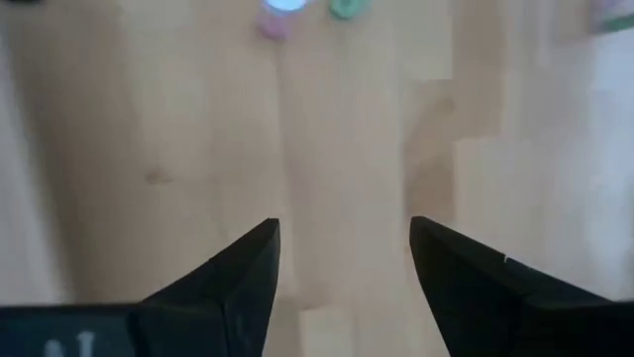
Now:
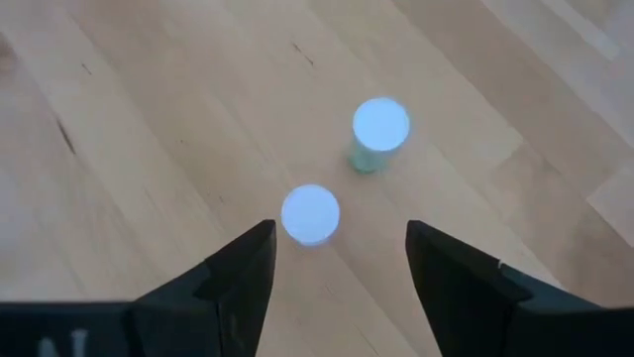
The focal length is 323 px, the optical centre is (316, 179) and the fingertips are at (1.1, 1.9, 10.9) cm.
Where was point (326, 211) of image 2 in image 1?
out of view
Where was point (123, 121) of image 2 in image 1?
out of view
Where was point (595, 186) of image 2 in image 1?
[464, 137]
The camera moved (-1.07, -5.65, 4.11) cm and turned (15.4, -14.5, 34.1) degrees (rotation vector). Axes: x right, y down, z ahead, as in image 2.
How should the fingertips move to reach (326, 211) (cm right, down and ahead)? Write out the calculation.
Match in image 1: out of view, so can't triangulate
Depth by eye ≈ 14.6 cm
Right of the camera = (x - centre x) × depth / focal length = (326 - 316) × 14.6 / 323 = 0.5 cm
Down from the camera = (y - centre y) × depth / focal length = (211 - 179) × 14.6 / 323 = 1.4 cm
Offset = (right, down, depth) - fingertips = (0.5, 1.4, 14.6) - (1.1, 1.9, 10.9) = (-0.6, -0.5, 3.7) cm
If I closed now, would that point be between the fingertips? no
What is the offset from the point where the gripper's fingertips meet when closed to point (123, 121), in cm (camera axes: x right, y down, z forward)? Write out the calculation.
Match in image 1: out of view, so can't triangulate
Depth by eye ≈ 22.8 cm
Right of the camera ≈ -13.8 cm
Down from the camera ≈ -4.1 cm
Offset = (right, down, depth) - fingertips = (-13.8, -4.1, 22.8) - (1.1, 1.9, 10.9) = (-14.9, -6.0, 11.9) cm
If I closed now, would that point be between the fingertips? no
